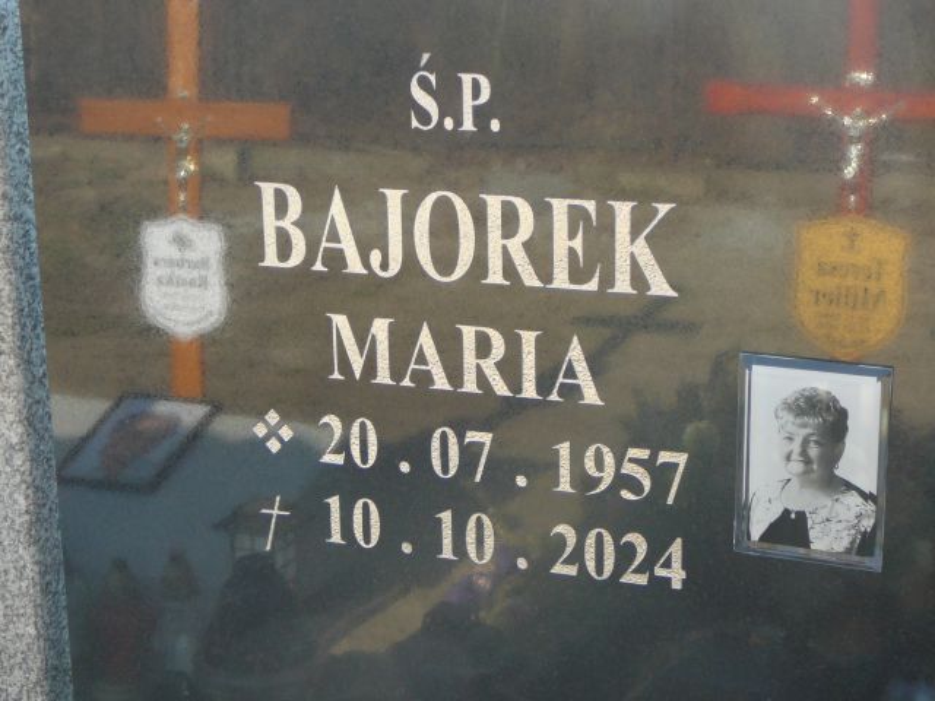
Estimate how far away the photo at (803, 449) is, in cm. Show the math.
Edge pixels: (812, 359), (812, 561)
Real size ≈ 16.7 cm
Size in pixels = 561 - 359 = 202 px
Focal length ≈ 1760 px
Depth = focal length · real size / size in pixels = 1760 · 16.7 / 202 = 145.5 cm
